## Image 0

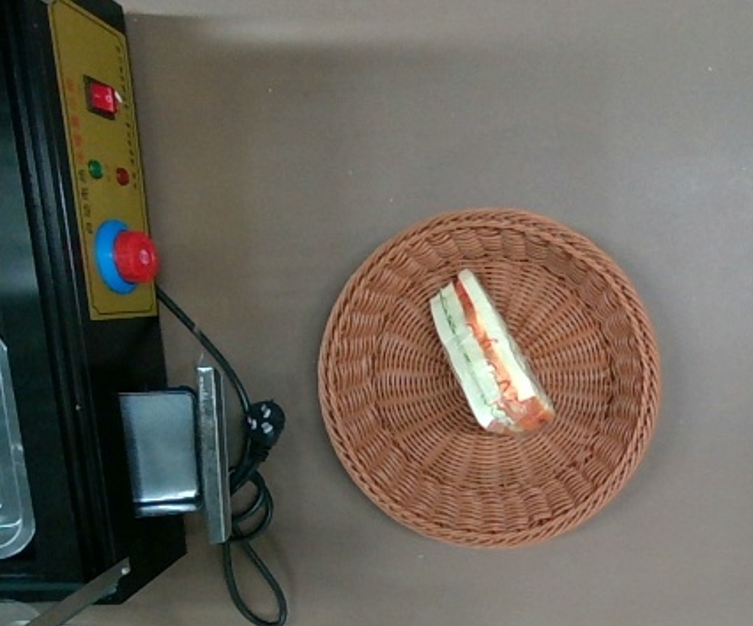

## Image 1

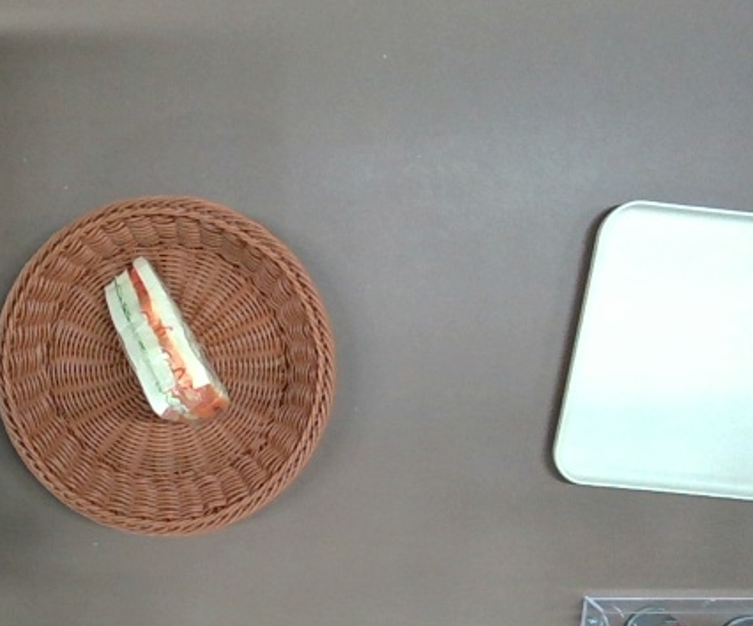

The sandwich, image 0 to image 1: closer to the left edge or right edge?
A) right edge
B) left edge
B)
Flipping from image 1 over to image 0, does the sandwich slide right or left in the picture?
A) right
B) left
A)
